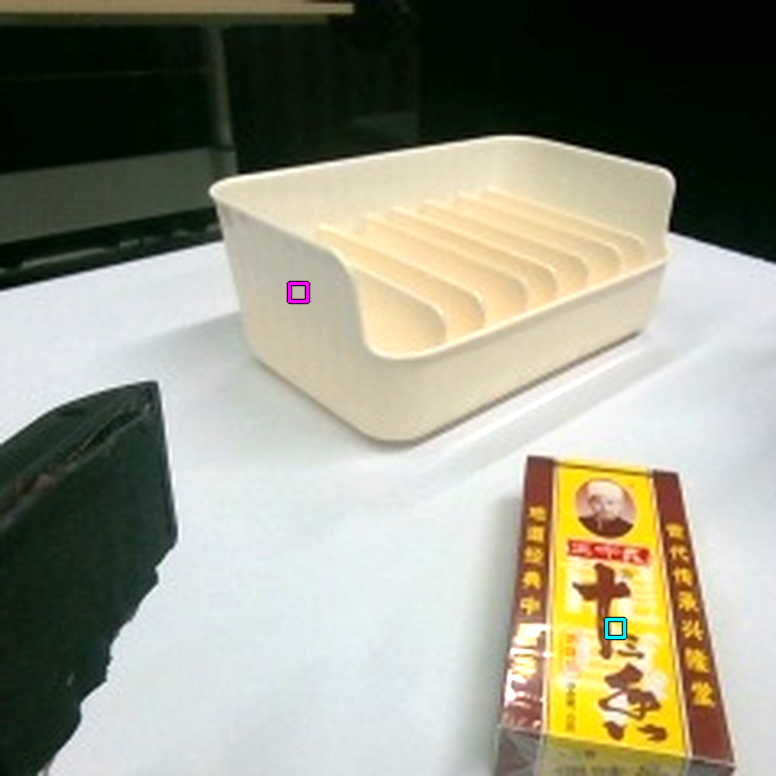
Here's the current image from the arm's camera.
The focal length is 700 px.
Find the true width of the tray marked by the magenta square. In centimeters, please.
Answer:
23.6 cm
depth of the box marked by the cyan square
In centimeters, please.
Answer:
20.5 cm
